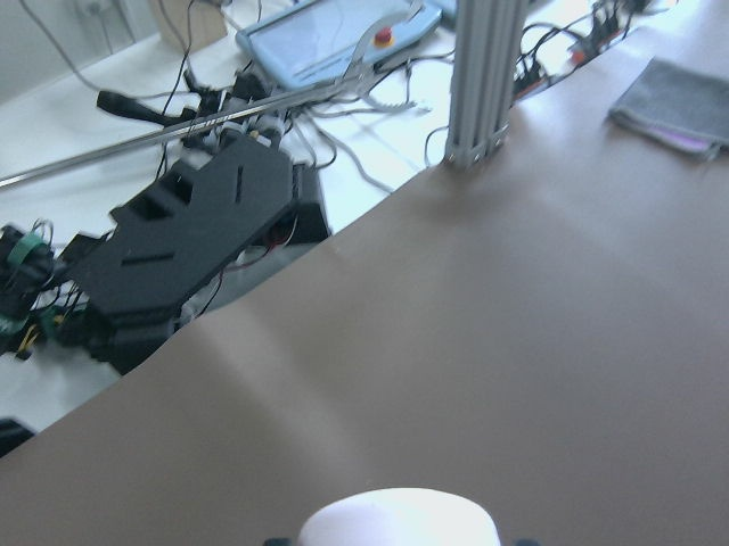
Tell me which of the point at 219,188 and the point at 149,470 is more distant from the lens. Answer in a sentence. Depth comparison of the point at 219,188 and the point at 149,470: the farther is the point at 219,188.
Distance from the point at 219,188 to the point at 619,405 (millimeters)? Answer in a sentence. The distance separating the point at 619,405 and the point at 219,188 is roughly 434 millimetres.
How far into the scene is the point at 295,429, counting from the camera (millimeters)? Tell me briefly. The depth of the point at 295,429 is 430 millimetres.
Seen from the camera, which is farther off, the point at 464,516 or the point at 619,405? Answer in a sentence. Between the point at 464,516 and the point at 619,405, the greater distance from the camera belongs to the point at 619,405.
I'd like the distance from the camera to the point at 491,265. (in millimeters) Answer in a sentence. From the look of it, the point at 491,265 is 508 millimetres from the camera.
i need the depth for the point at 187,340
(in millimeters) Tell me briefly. The point at 187,340 sits 481 millimetres from the camera.
